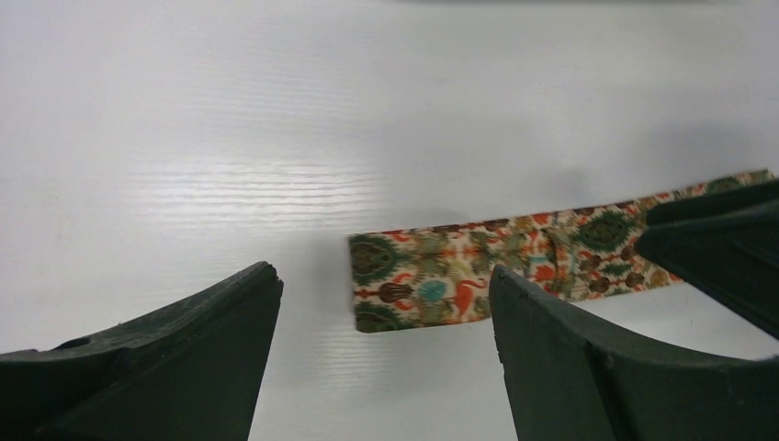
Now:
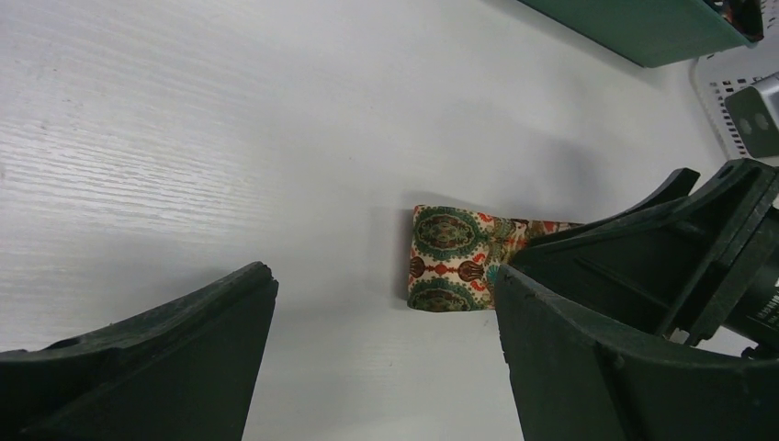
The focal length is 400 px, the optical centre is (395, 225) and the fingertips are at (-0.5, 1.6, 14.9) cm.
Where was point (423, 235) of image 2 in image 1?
[352, 263]
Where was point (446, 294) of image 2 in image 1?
[371, 316]
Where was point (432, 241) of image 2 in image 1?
[355, 268]
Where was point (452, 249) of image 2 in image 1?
[370, 274]
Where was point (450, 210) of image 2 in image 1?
[365, 238]
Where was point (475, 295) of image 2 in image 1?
[400, 315]
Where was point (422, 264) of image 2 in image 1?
[353, 289]
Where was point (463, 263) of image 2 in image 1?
[383, 285]
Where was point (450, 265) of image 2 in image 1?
[370, 289]
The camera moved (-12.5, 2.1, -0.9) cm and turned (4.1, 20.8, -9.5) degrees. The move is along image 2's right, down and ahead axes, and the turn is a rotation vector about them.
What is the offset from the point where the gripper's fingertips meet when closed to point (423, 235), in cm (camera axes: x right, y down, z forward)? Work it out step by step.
Same point in image 1: (352, 263)
Lens distortion: small
Without the rotation = (352, 263) rotated by (-4.1, -20.8, 9.5) degrees = (182, 277)
Disparity in x = 182 - 423 = -241 px
Pixels from centre = 182 - 395 = -213 px
Depth = (focal length * move right - pixels from centre * move ahead) / disparity = (400 * (-12.5) - (-213) * (-0.9)) / (-241) = (-5000 - 191.7) / (-241) = -5191.7 / (-241) = 21.5 cm
Right of the camera = (x - centre x) * depth / focal length = (423 - 395) * 21.5 / 400 = 1.5 cm
Down from the camera = (y - centre y) * depth / focal length = (235 - 225) * 21.5 / 400 = 0.5 cm
From the fingertips = (right, down, depth) - fingertips = (1.5, 0.5, 21.5) - (-0.5, 1.6, 14.9) = (2.0, -1.1, 6.6) cm
Between the fingers? no
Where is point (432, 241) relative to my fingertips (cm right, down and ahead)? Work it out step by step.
Same point in image 1: (355, 268)
Lens distortion: small
Without the rotation = (355, 268) rotated by (-4.1, -20.8, 9.5) degrees = (184, 283)
Disparity in x = 184 - 432 = -248 px
Pixels from centre = 184 - 395 = -211 px
Depth = (focal length * move right - pixels from centre * move ahead) / disparity = (400 * (-12.5) - (-211) * (-0.9)) / (-248) = (-5000 - 189.9) / (-248) = -5189.9 / (-248) = 20.9 cm
Right of the camera = (x - centre x) * depth / focal length = (432 - 395) * 20.9 / 400 = 1.9 cm
Down from the camera = (y - centre y) * depth / focal length = (241 - 225) * 20.9 / 400 = 0.8 cm
From the fingertips = (right, down, depth) - fingertips = (1.9, 0.8, 20.9) - (-0.5, 1.6, 14.9) = (2.4, -0.8, 6.0) cm
Between the fingers? no
